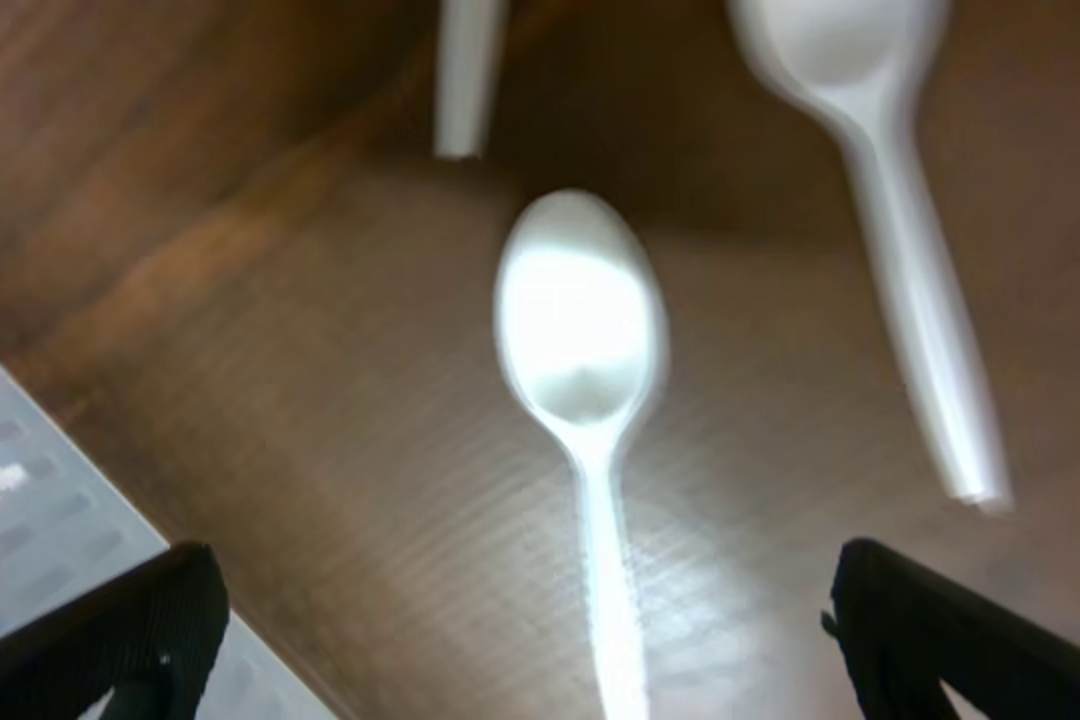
[request] Moving the white handle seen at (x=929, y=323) which way, left or right, would make it more off-centre in the picture?
[reply] right
[request] If I add a logo on one half, which half makes it overlap the white handle, right or left?
[reply] right
